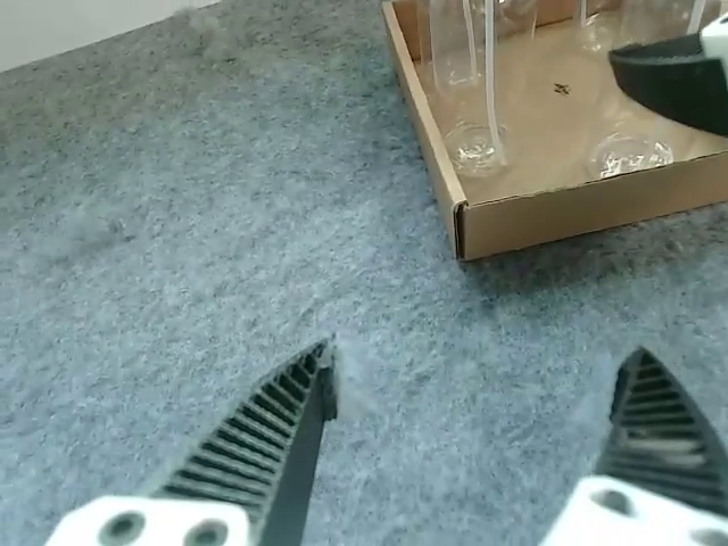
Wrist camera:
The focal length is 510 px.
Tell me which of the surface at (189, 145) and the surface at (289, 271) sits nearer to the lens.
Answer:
surface at (289, 271)
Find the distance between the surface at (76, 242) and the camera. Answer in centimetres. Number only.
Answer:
28.0
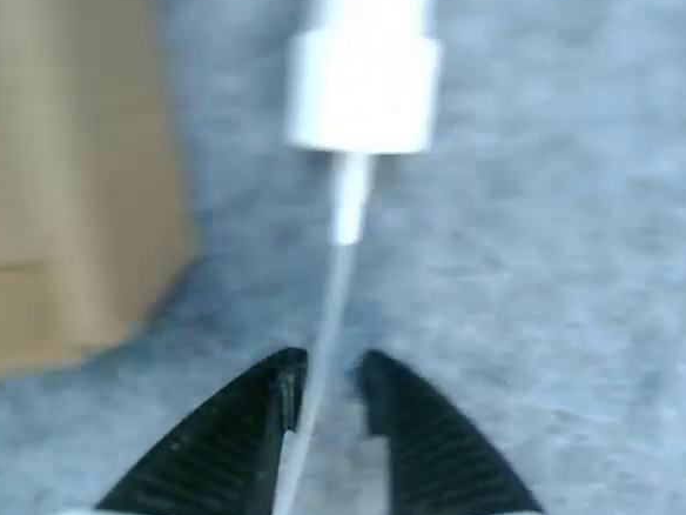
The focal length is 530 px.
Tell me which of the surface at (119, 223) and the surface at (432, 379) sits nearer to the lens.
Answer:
surface at (119, 223)
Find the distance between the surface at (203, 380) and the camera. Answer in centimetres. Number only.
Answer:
11.9
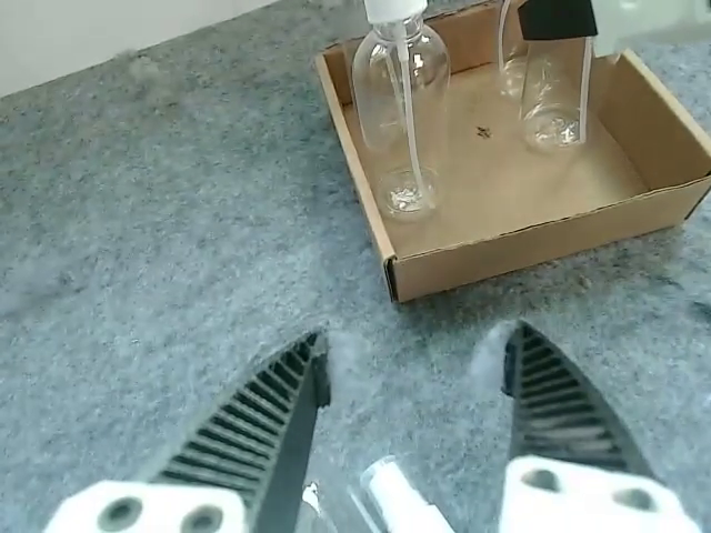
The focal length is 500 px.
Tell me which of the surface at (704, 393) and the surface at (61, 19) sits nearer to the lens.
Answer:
surface at (704, 393)
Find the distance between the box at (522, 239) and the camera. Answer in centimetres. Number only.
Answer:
21.6
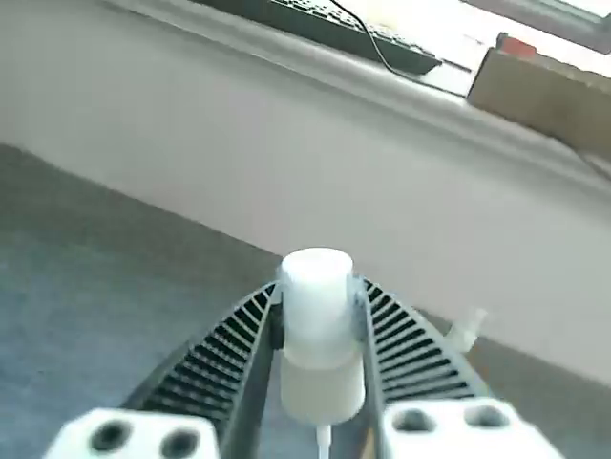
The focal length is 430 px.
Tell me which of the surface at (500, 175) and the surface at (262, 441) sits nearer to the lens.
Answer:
surface at (262, 441)
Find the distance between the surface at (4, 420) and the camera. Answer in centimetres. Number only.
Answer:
32.3
